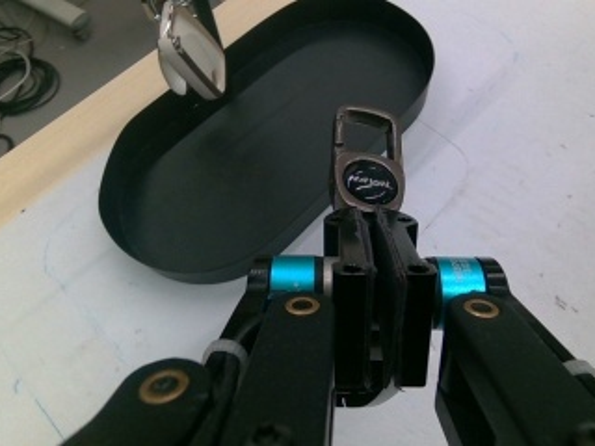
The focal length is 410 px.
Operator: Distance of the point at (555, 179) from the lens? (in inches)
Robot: Around 11.6 in.
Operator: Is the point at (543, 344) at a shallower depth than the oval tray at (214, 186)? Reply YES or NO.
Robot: YES.
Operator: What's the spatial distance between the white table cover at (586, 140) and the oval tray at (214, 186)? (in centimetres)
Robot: 29.7 cm
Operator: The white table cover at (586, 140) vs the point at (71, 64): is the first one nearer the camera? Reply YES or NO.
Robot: YES.
